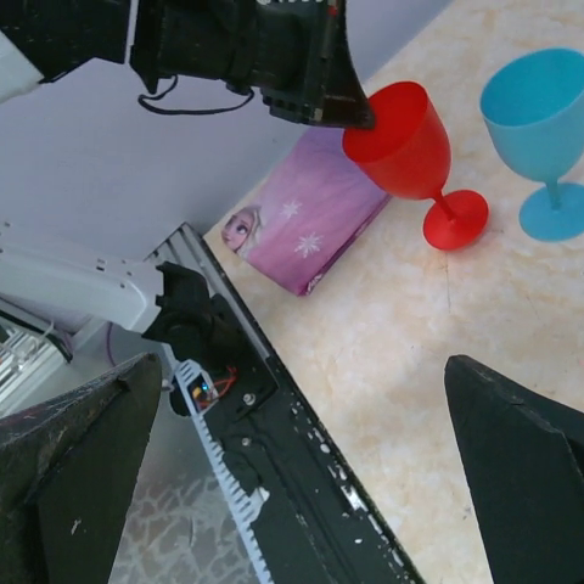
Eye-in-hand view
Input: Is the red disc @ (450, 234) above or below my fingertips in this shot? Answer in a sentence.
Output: In the shot, the red disc @ (450, 234) is above the fingertips.
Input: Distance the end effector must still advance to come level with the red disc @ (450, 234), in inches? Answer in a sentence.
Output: Looking down the gripper's axis, the fingertips are behind the red disc @ (450, 234) by 12.0 in.
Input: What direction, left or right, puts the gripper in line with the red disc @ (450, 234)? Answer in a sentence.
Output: In this image, the red disc @ (450, 234) sits on the gripper's right.
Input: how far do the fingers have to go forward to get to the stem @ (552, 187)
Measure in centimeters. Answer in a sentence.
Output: Looking down the gripper's axis, the fingertips are behind the stem @ (552, 187) by 28.0 cm.
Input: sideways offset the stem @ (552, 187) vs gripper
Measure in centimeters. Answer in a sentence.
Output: Seen from the wrist camera, the stem @ (552, 187) is offset from the fingertips by 22.6 cm to the right.
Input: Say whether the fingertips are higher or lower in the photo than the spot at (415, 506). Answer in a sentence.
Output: The fingertips are higher in the photo.
